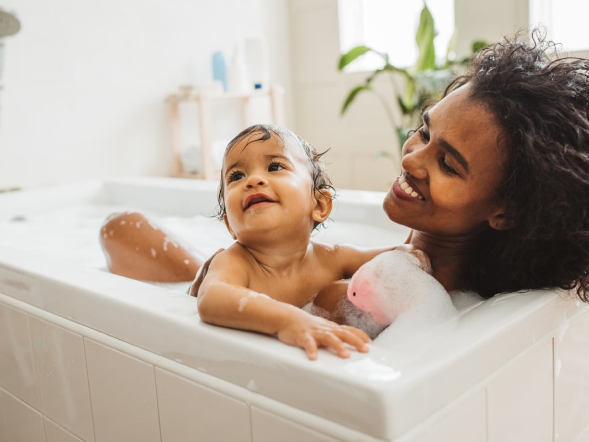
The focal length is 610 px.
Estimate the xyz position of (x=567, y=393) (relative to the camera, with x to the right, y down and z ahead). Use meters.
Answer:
(0.39, 0.25, 0.88)

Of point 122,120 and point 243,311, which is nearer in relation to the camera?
point 243,311

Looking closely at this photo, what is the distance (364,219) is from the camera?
1.67 metres

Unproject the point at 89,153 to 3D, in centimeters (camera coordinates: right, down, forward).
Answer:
(-97, -32, 286)

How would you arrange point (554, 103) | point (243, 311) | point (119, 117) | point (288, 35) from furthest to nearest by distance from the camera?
1. point (288, 35)
2. point (119, 117)
3. point (554, 103)
4. point (243, 311)

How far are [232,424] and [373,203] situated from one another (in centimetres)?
103

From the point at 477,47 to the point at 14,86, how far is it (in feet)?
6.52

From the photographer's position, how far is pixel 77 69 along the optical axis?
2.78 metres

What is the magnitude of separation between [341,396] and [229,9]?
3.13 m

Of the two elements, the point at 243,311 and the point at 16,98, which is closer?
the point at 243,311

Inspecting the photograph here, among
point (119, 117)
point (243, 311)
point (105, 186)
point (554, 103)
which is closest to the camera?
point (243, 311)

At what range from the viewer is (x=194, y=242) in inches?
70.5

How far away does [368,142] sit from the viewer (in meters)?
3.62

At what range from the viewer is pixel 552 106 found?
85 centimetres

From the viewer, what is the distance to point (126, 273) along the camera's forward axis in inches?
57.2

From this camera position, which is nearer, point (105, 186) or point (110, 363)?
point (110, 363)

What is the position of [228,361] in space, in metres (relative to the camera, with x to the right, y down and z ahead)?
(-0.08, 0.16, 0.71)

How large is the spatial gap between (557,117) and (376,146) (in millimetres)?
2757

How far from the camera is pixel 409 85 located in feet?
9.44

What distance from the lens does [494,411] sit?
712mm

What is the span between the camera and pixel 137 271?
4.76 feet

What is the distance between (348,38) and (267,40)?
0.49 m

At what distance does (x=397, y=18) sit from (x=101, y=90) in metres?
1.83
